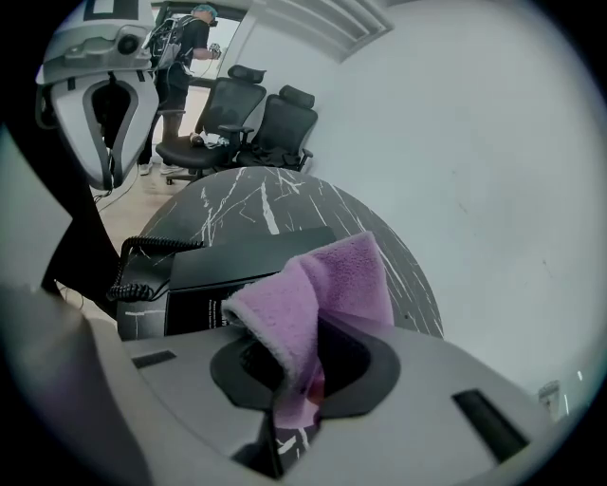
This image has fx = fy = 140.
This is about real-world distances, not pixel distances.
- distance pixel [216, 278] to pixel [306, 133]: 60.7 in.
- distance the black desk phone @ [238, 267] to pixel [235, 273]: 0.3 in.
- distance pixel [344, 265] to the purple cloth @ [322, 295]: 1.1 in.
- distance pixel [200, 175] to pixel [301, 145]: 39.2 in.
- camera depth of the purple cloth @ [322, 295]: 4.2 in.
- foreground pick, the black desk phone @ [238, 267] vs pixel [321, 296]: Pixel [321, 296].
